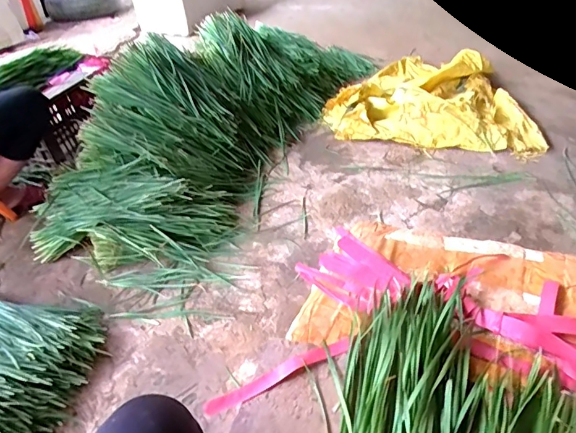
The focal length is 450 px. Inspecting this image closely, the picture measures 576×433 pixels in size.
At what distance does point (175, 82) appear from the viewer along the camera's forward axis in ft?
4.760

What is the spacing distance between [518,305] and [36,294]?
113.2 cm

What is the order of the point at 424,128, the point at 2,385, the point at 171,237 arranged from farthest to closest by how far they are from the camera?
the point at 424,128 > the point at 171,237 > the point at 2,385

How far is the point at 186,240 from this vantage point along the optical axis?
1.252m

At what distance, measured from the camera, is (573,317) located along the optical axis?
616mm

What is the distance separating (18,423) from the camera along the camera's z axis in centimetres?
83.7

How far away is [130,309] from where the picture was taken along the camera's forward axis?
1116 millimetres

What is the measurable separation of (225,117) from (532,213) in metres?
0.987

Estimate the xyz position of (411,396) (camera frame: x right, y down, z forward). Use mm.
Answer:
(141, 206, 513)

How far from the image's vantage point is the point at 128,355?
1.015 metres

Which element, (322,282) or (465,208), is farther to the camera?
(465,208)

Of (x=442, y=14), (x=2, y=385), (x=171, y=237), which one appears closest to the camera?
(x=2, y=385)

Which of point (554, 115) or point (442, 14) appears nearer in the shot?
point (554, 115)

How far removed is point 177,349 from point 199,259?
0.871ft

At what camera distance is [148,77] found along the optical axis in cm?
144.3

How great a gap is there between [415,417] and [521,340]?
0.208 m

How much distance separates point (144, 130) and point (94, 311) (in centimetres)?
58.7

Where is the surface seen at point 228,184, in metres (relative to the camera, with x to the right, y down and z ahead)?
(-0.188, -0.101, 1.434)

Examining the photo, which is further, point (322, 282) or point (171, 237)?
point (171, 237)

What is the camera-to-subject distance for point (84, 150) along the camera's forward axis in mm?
1380

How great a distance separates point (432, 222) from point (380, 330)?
28.49 inches

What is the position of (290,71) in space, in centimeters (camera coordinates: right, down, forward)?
(1.1, -57.7, 179.2)

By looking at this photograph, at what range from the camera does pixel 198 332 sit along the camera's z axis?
3.479 feet
